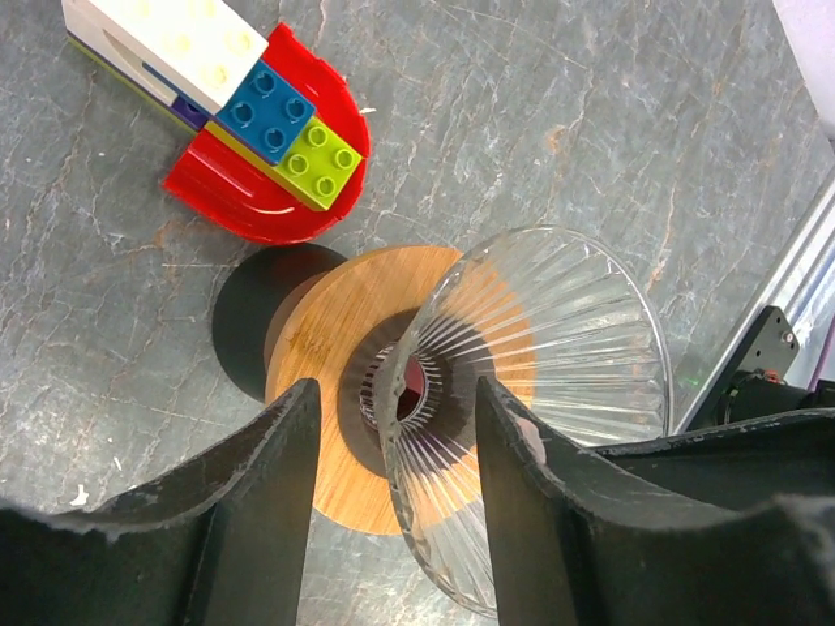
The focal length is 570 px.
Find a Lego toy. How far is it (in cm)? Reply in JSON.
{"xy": [265, 116], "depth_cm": 23.7}
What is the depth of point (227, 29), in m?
0.206
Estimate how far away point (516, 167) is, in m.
0.372
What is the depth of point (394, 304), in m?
0.181
